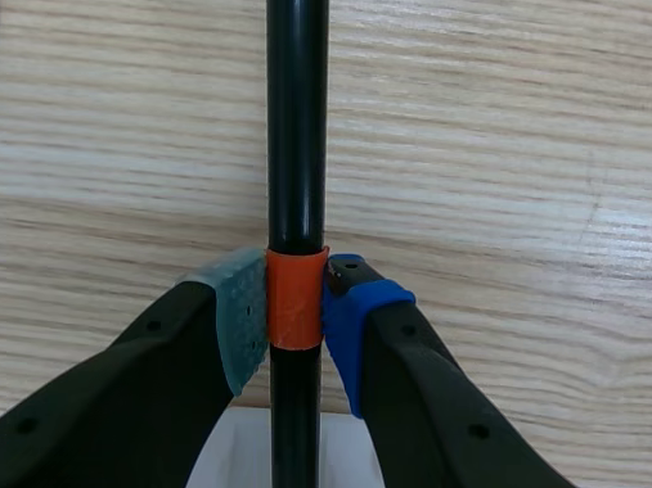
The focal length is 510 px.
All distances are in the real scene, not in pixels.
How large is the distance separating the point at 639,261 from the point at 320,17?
11.1cm

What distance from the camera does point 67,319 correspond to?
0.497 feet

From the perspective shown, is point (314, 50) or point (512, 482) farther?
point (314, 50)

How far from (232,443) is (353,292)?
0.072m

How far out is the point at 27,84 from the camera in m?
0.130

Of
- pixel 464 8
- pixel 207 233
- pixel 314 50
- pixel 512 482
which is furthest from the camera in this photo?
pixel 207 233

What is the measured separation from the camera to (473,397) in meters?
0.071

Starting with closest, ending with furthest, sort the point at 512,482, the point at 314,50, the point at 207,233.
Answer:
the point at 512,482 → the point at 314,50 → the point at 207,233

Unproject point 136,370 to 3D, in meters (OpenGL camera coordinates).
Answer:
(-0.028, -0.019, -0.076)

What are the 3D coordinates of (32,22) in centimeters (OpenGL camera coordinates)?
(-7.1, 5.4, -12.5)

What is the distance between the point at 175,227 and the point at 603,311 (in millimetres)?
126

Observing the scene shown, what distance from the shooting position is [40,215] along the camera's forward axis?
141 millimetres

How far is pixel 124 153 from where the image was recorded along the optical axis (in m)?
0.135

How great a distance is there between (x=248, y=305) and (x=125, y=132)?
0.201 ft

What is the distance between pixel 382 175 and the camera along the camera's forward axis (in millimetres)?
134

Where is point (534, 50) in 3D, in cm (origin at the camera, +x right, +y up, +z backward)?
(5.1, 4.8, -12.2)

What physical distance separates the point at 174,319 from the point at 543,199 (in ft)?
0.329

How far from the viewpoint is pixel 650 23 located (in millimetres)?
119

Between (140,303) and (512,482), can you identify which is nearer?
(512,482)

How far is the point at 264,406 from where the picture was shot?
148mm

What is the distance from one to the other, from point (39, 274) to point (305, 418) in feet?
0.293

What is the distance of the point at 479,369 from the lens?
15.2cm

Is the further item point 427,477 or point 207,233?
point 207,233
